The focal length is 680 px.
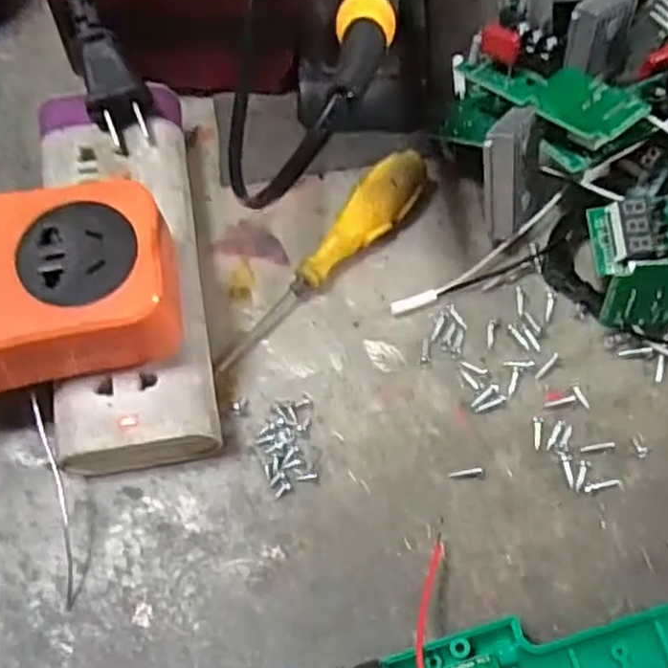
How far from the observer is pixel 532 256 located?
1.060 feet

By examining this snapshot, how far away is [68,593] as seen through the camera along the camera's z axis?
0.832 ft

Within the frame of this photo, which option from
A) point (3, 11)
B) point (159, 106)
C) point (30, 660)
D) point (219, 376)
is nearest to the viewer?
point (30, 660)

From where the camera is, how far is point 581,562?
256 mm

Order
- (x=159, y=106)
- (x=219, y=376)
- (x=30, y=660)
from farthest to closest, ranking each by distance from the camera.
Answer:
(x=159, y=106), (x=219, y=376), (x=30, y=660)

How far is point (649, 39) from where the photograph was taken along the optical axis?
350 mm

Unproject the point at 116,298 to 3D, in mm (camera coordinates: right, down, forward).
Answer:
(-74, -8, 246)

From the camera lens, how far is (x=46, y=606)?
0.829 ft

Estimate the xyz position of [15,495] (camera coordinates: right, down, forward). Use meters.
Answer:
(-0.130, 0.069, 0.275)

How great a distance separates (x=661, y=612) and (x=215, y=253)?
0.243m

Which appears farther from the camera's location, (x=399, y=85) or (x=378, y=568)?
(x=399, y=85)

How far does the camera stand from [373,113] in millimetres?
366

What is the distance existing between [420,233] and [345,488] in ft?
0.424

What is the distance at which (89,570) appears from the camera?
0.258 m

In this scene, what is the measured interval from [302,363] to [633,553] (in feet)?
0.526

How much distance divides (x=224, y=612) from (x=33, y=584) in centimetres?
7.6

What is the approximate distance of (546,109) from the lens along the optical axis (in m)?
0.308

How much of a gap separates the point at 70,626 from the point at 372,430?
14.4cm

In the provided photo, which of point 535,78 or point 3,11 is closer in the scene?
point 535,78

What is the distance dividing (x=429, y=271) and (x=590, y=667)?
0.612 ft

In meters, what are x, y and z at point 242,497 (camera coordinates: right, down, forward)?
(-0.037, 0.070, 0.273)

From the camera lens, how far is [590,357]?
0.985 ft

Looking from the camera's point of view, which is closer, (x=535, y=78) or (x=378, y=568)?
(x=378, y=568)
